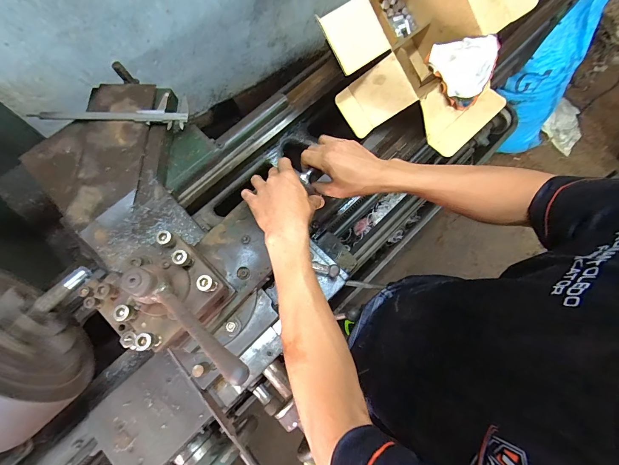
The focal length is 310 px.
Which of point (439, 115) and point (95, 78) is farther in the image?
point (95, 78)

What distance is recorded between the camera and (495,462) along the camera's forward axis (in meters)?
0.213

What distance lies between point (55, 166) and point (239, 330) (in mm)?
467

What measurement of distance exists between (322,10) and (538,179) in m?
1.633

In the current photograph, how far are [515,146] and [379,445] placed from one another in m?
1.729

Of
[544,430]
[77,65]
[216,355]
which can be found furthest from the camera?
[77,65]

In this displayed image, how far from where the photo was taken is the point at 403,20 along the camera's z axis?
0.724 metres

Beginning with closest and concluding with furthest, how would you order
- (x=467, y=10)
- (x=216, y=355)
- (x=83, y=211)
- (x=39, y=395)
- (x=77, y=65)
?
(x=216, y=355) < (x=39, y=395) < (x=83, y=211) < (x=467, y=10) < (x=77, y=65)

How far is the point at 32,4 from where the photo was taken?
965mm

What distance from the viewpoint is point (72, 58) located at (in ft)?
3.773

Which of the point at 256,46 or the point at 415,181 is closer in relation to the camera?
the point at 415,181

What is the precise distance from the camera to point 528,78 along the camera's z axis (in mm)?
1192

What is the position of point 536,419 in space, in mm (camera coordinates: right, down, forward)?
(151, 124, 209)

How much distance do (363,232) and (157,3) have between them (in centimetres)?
112.4

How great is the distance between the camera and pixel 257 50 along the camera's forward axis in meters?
1.561

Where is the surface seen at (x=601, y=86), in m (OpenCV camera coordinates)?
(1.681, -0.839, 1.803)

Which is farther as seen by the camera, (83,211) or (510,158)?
(510,158)

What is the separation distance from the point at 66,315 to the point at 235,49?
136.9 cm

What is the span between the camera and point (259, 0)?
53.06 inches

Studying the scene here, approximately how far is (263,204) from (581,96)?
222.6cm

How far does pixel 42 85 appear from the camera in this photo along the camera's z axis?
116.3 centimetres

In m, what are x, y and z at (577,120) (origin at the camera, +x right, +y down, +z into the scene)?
(1.477, -0.618, 1.727)

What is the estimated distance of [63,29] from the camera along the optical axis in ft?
3.502
